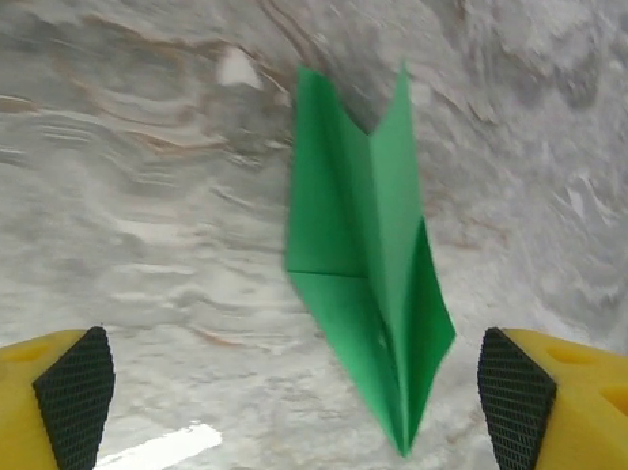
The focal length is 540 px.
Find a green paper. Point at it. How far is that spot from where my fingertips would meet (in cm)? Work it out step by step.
Where the fingertips would meet: pixel (295, 358), depth: about 9.3 cm
Green paper: pixel (360, 269), depth: about 26.4 cm
Ahead = object depth - fingertip depth = 26.4 - 9.3 = 17.1 cm
Right of the fingertips: about 3.5 cm
Down from the fingertips: about 2.0 cm
Distance = sqrt(ahead^2 + right^2 + down^2) = sqrt(17.1^2 + 3.5^2 + 2.0^2) = 17.6 cm
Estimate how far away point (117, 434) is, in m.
0.184
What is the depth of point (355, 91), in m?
0.282
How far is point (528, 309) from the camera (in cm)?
38.6
